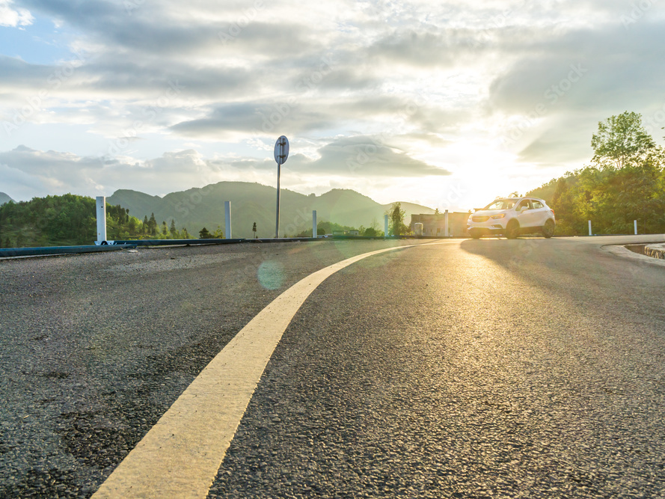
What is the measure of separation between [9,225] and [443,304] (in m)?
48.8

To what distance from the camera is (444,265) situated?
6.34m

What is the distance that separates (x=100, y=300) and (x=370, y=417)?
302 centimetres

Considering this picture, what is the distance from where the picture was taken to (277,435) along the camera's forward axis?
1.30 m

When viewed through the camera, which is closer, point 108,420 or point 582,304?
point 108,420

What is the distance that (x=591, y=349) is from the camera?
2303 millimetres

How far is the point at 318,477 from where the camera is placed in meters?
1.10

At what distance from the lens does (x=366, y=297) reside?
3.71 meters

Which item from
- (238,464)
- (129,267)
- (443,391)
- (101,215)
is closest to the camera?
(238,464)

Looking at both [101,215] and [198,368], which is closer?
[198,368]

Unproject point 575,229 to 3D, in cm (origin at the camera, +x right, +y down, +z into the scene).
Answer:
(4025, -332, 6870)

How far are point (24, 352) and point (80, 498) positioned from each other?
4.99ft

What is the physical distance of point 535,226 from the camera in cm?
1765

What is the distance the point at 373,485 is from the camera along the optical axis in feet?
3.51

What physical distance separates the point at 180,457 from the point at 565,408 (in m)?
1.33

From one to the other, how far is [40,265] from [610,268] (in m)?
8.33

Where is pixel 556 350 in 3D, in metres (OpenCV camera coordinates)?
(1.22, 0.55, 2.26)

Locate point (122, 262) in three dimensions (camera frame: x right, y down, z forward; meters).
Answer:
(-3.17, 0.19, 6.36)

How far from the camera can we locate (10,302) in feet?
11.4

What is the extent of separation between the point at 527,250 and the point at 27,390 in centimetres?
990

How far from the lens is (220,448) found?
1218mm

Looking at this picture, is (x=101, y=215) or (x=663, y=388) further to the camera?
(x=101, y=215)

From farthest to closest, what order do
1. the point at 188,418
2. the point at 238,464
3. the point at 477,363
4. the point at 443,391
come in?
the point at 477,363, the point at 443,391, the point at 188,418, the point at 238,464
